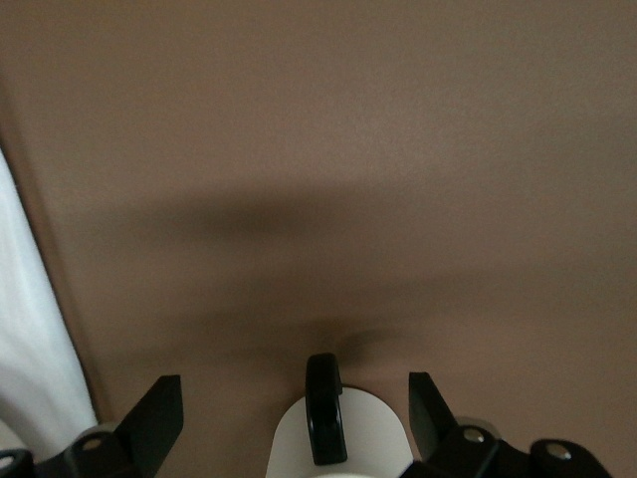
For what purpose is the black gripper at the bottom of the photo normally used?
It is normally used to grasp and hold objects.
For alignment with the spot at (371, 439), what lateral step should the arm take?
right 1.5 in
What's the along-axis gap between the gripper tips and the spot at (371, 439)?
roughly 1.2 in
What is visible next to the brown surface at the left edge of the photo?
A white, cloth-like material
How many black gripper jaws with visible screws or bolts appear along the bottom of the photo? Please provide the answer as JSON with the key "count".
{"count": 2}
